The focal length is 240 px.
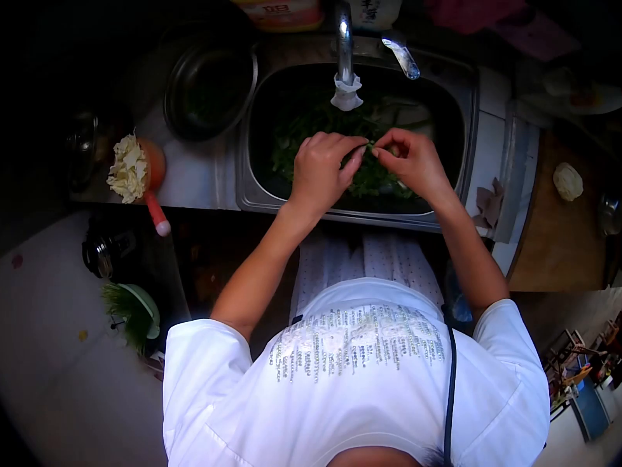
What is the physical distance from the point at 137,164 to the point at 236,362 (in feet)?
1.621

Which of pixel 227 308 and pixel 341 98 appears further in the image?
pixel 227 308

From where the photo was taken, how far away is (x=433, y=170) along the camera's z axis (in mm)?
263

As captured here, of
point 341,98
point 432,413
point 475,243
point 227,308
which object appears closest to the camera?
point 432,413

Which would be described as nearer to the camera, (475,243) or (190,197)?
(475,243)

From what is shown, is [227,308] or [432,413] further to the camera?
[227,308]

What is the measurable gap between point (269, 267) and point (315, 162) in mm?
154

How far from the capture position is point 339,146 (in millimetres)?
288

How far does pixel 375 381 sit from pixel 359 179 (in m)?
0.472

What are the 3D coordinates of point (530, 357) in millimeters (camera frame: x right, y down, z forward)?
(242, 140, 153)

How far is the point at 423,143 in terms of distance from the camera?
266 mm

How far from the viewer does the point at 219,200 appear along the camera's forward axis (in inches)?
22.18

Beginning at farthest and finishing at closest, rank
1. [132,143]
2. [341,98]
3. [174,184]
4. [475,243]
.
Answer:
[174,184] > [132,143] > [475,243] > [341,98]

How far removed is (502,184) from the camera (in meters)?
0.426

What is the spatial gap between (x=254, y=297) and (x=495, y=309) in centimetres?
35.6

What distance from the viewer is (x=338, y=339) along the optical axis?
0.254m

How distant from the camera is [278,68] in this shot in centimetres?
42.5

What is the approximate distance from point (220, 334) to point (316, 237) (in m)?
0.483

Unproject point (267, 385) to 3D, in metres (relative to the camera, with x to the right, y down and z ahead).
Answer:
(-0.047, 0.155, 0.207)

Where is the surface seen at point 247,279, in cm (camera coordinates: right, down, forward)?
(-9.0, 6.4, 32.5)

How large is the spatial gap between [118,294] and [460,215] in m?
1.310

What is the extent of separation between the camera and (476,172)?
1.415ft

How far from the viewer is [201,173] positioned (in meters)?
0.548
